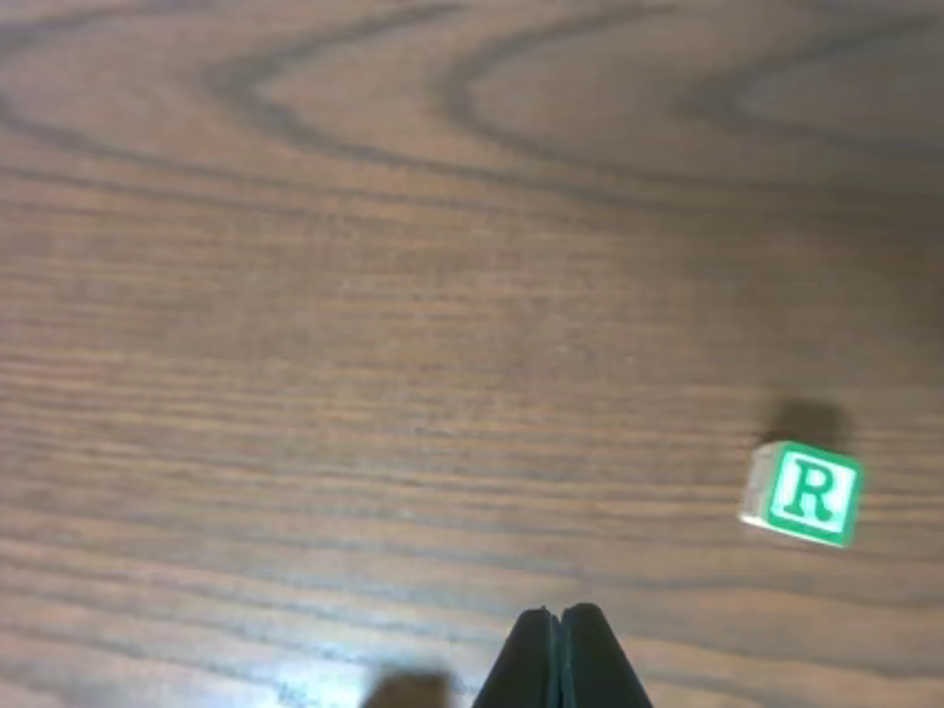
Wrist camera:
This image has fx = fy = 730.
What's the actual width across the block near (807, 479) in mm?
37mm.
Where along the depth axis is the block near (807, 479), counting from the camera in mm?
245mm.
